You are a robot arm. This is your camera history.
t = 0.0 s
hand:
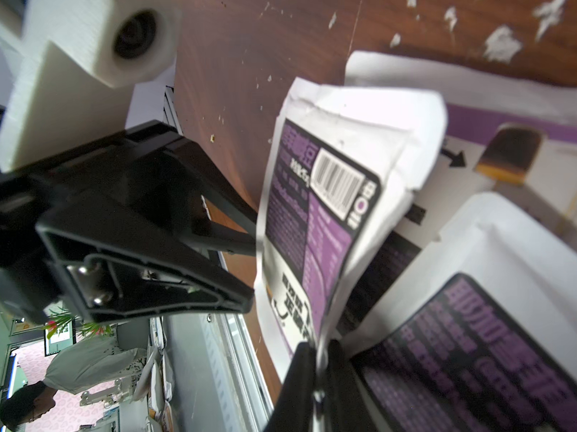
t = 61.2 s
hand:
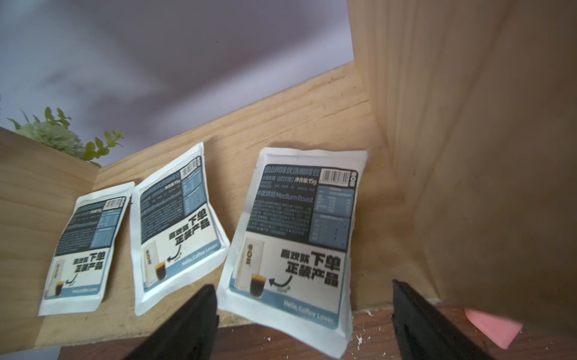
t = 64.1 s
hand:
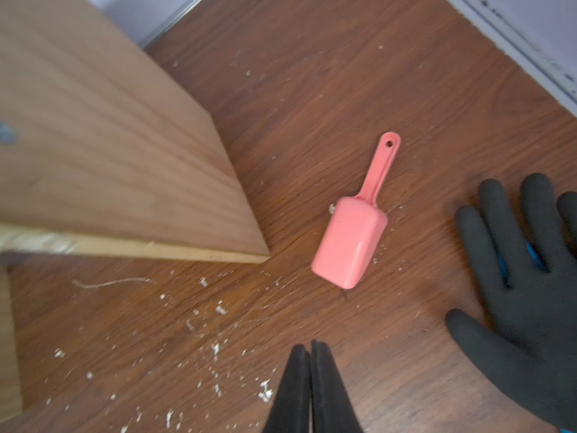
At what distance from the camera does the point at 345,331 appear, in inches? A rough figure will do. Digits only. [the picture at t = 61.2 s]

5

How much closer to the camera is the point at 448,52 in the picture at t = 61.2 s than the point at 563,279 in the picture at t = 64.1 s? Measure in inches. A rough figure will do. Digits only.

5

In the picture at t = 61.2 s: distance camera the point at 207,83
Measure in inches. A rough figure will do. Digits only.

14

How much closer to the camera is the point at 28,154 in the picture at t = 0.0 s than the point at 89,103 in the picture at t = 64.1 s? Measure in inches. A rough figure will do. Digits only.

2

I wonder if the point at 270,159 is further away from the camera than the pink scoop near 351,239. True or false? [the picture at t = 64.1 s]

True

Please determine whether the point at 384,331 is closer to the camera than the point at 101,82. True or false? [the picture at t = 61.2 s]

True

